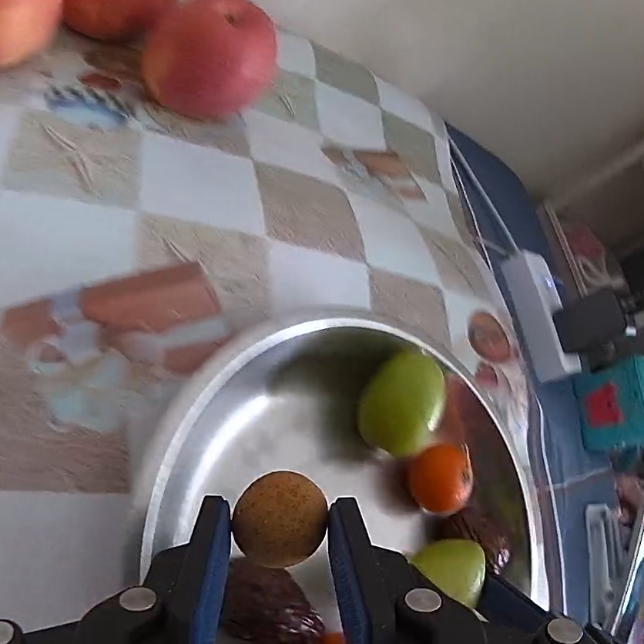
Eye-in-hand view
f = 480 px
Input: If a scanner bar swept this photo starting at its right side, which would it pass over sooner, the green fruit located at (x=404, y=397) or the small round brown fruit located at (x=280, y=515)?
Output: the green fruit
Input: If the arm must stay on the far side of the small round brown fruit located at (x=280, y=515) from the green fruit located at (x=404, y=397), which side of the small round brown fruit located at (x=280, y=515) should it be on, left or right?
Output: left
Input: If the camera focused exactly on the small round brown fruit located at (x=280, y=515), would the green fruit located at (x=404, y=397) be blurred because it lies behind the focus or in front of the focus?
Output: behind the focus
